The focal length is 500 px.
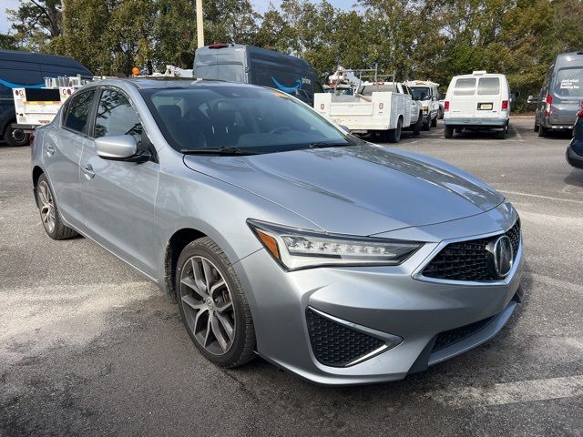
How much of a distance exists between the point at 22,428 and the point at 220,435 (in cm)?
93

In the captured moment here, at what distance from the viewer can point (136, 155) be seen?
309 centimetres

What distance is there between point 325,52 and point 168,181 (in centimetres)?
2985

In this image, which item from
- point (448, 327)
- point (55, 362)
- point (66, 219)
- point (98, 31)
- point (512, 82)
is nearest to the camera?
point (448, 327)

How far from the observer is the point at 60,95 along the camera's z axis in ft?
43.4

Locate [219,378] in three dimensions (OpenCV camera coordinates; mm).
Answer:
(-388, 856, 2652)

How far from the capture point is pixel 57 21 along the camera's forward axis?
39.0 meters

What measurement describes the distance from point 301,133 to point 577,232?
3.44 m

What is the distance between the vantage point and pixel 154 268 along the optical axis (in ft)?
10.1

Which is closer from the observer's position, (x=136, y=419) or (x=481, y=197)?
(x=136, y=419)

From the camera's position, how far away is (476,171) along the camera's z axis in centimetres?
918

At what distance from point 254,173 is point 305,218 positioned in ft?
1.89

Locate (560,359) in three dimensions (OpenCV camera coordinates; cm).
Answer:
(153, 80, 281)

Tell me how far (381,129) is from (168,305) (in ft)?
36.1

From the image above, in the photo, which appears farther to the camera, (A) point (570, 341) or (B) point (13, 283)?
(B) point (13, 283)

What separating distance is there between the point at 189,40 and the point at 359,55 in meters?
10.2

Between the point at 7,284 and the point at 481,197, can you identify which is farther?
the point at 7,284

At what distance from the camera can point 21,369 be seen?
277 centimetres

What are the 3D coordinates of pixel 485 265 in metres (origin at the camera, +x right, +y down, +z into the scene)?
(0.93, 0.22, 2.36)

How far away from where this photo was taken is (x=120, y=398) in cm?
250

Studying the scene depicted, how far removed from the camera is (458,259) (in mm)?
2268

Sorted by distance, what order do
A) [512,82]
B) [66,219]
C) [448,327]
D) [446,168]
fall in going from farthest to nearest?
1. [512,82]
2. [66,219]
3. [446,168]
4. [448,327]

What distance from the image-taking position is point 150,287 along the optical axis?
390cm
